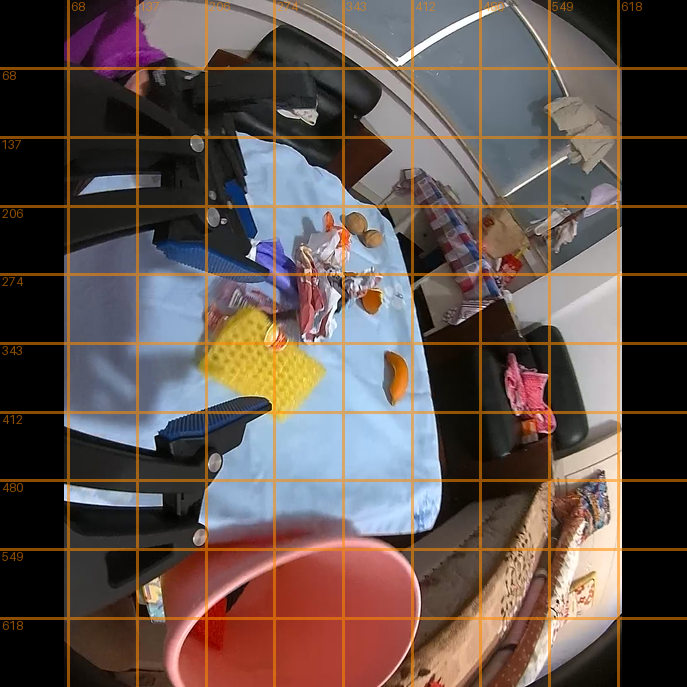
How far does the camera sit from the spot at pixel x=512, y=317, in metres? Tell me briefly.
The depth is 1.05 m.

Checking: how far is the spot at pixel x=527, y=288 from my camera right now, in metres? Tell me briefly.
Somewhere near 1.49 m.

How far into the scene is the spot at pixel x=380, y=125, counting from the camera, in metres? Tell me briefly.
1.39 m from the camera.

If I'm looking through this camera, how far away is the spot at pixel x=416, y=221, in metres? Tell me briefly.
Close to 1.78 m.

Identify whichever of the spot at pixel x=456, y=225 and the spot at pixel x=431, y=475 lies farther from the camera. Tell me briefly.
The spot at pixel x=456, y=225 lies farther out.

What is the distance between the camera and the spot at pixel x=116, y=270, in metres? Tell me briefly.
Roughly 0.15 m from the viewpoint.

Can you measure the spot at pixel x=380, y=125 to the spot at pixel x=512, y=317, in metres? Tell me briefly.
Just about 1.55 m.

